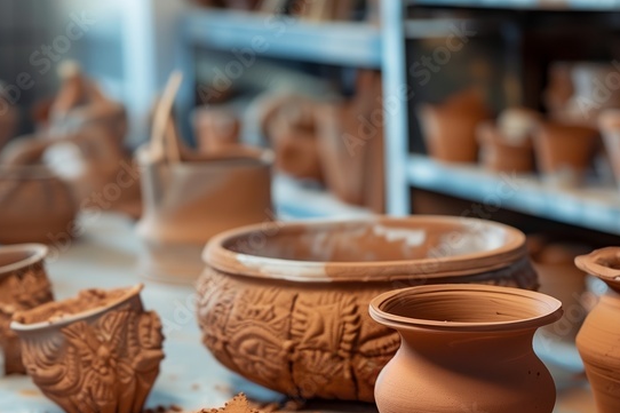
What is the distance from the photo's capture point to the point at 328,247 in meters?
2.56

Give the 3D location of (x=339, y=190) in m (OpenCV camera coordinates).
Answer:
(0.11, -0.06, 4.80)

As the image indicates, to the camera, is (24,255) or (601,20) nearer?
(24,255)

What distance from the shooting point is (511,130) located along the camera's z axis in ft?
13.9

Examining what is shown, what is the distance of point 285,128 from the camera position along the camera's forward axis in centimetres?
507

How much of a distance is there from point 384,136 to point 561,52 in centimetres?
74

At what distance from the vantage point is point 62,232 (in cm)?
355

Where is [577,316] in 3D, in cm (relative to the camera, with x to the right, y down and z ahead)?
(83, 34, 387)

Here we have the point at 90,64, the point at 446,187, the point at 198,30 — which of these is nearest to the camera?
the point at 446,187

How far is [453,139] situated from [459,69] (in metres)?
0.39

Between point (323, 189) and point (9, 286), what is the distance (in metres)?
2.66

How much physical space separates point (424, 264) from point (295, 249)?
49 cm

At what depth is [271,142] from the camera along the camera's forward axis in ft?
17.2

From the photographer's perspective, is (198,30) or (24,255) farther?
(198,30)

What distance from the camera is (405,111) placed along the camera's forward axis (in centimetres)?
433

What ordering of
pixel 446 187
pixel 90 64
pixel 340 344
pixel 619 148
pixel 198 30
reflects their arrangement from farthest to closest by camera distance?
pixel 90 64 > pixel 198 30 > pixel 446 187 > pixel 619 148 > pixel 340 344

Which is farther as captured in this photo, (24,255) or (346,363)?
(24,255)

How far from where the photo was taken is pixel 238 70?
6614 millimetres

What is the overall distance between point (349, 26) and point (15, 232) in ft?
5.97

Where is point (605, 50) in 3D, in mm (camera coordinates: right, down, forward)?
(1067, -561, 4550)

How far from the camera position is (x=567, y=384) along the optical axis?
2.38m

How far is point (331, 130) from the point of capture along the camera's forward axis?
15.2 feet

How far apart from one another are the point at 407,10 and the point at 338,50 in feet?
1.79
